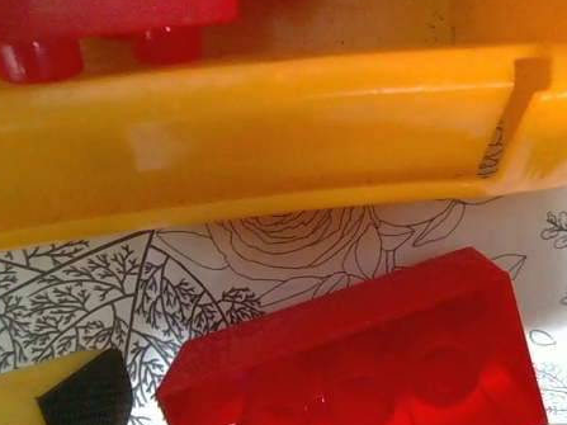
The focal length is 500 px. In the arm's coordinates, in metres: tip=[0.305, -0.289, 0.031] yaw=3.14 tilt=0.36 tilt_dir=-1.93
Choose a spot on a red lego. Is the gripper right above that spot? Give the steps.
Red lego: at (369, 385)
Where the gripper would land: (367, 370)
Offset right in the picture ≈ 0.000 m
Offset up in the picture ≈ 0.000 m
Picture right, in the arm's axes = (cos(yaw), sin(yaw)) = (cos(3.14), sin(3.14)) = (-1.000, 0.002)
Picture up, in the arm's axes = (-sin(yaw), cos(yaw)) = (-0.002, -1.000)
Move = offset right × picture right + offset up × picture up = 0.000 × (-1.000, 0.002) + 0.000 × (-0.002, -1.000) = (0.000, 0.000) m
Goal = tip + move = (0.305, -0.289) + (0.000, 0.000) = (0.305, -0.289) m
Length of the move = √(0.000² + 0.000²) = 0.000 m
Lined up (within 0.02 m)? 0.000 < 0.02, so yes
